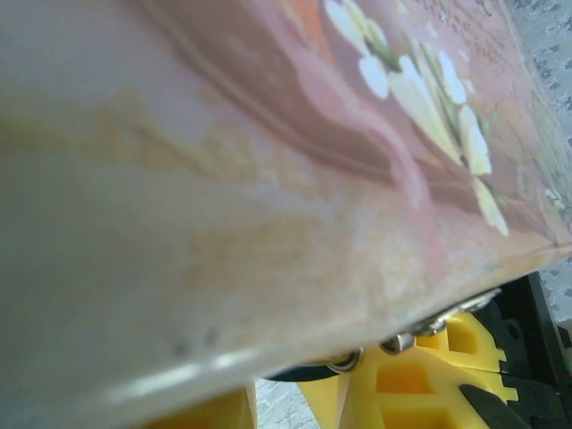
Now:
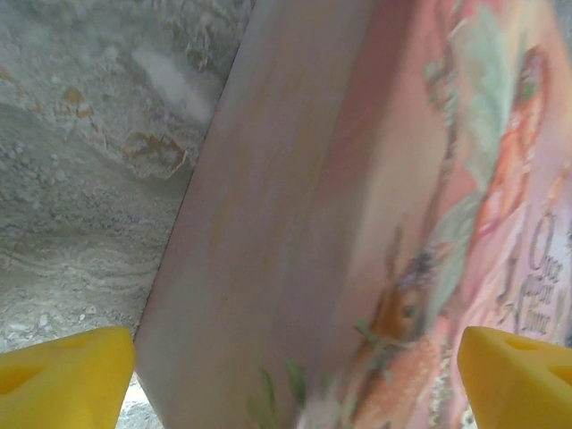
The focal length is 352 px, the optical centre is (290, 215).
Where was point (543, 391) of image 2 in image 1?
on the gripper
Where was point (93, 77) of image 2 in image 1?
out of view
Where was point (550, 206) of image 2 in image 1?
out of view
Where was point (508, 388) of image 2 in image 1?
on the gripper
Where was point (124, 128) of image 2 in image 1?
out of view
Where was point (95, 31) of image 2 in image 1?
out of view
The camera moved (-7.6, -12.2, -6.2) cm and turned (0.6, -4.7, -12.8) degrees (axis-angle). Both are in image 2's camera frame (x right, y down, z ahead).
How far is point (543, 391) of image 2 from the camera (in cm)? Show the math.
In image 1: it moves with the camera, so can't triangulate
Depth by eye: about 6.3 cm
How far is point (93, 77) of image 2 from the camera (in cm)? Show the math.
In image 1: out of view, so can't triangulate
Depth by eye: about 11.1 cm
